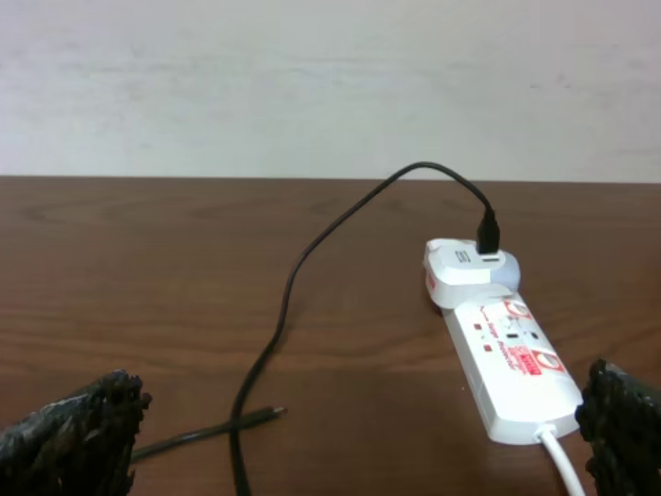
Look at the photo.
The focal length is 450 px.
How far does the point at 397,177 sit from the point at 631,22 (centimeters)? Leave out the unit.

34.2

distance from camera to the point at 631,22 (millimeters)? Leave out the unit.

527

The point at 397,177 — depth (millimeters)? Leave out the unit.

604

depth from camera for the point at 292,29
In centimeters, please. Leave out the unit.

52.3

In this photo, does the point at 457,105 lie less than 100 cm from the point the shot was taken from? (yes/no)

yes

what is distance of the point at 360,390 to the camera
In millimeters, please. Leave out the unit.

306

